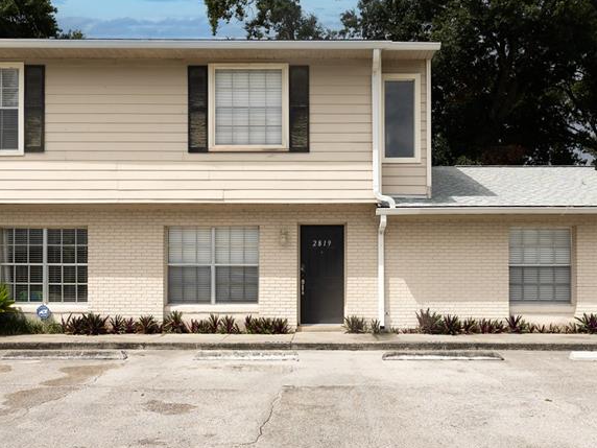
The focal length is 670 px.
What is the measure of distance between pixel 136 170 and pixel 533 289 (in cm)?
893

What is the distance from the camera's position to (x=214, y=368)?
11.0 metres

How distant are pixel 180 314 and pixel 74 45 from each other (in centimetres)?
590

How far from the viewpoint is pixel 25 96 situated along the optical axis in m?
14.4

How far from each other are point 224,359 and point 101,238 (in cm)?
467

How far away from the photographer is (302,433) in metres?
7.18

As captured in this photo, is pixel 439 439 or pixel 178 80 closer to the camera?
pixel 439 439

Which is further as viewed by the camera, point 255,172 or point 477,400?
point 255,172

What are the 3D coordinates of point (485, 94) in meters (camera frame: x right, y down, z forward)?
(8.92, -6.15, 31.50)

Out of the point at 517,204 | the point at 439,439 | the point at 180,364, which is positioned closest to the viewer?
the point at 439,439

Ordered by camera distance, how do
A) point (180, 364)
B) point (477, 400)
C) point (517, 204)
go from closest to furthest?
point (477, 400) < point (180, 364) < point (517, 204)

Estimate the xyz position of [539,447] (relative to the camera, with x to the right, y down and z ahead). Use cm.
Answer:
(242, 225, 660)

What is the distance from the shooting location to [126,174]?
14.2m

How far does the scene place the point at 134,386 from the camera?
31.5ft

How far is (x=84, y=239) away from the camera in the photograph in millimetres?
14972

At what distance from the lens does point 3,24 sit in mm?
32400

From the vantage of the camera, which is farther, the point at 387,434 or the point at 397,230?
the point at 397,230

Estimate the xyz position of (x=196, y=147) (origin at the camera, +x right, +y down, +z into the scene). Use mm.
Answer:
(-2119, -1593, 14165)

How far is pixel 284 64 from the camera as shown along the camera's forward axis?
14193 mm

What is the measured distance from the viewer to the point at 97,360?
1192cm

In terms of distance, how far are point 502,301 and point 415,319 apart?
1922mm

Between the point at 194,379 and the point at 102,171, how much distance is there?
593 centimetres

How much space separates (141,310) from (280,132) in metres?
4.85
